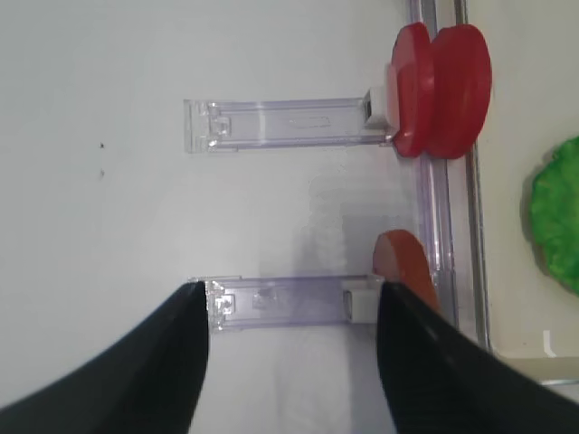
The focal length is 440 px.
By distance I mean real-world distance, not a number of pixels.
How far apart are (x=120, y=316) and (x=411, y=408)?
261mm

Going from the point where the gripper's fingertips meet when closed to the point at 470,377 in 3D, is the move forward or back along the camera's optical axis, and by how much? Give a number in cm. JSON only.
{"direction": "back", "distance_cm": 4.8}

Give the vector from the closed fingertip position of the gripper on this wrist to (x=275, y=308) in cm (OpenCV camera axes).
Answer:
(-1.2, 5.0, 18.9)

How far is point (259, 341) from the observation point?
1.011ft

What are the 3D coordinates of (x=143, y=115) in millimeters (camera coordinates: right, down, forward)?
(-107, -60, 323)

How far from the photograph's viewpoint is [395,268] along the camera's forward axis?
230 mm

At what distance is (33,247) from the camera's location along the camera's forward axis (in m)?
0.313

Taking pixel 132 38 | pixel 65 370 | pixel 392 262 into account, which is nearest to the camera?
pixel 392 262

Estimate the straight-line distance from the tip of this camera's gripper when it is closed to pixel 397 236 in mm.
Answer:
137

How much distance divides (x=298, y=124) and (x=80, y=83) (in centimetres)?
16.1

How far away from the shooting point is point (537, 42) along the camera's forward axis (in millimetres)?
328

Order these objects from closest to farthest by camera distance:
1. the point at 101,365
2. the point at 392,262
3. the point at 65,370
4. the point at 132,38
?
the point at 101,365
the point at 392,262
the point at 65,370
the point at 132,38

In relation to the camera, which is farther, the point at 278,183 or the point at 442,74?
the point at 278,183

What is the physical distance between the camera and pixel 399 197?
31.9 centimetres

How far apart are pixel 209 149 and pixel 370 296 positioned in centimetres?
15.2

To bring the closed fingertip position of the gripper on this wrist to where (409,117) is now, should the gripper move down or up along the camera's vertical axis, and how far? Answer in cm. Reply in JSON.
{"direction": "up", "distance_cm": 7.6}

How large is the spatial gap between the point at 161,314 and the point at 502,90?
31.1 cm

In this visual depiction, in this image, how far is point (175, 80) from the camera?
326 mm

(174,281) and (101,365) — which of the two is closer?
(101,365)

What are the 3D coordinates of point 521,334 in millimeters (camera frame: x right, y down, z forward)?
(160, 95, 310)

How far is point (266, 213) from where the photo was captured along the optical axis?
0.317 meters

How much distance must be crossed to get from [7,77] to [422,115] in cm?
29.2

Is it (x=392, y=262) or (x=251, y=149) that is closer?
(x=392, y=262)

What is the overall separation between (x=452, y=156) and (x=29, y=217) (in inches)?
11.40

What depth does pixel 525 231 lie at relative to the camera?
31.6 centimetres

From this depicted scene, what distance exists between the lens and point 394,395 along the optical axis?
104 millimetres

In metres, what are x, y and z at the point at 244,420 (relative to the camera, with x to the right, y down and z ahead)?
(-0.031, 0.152, 0.304)
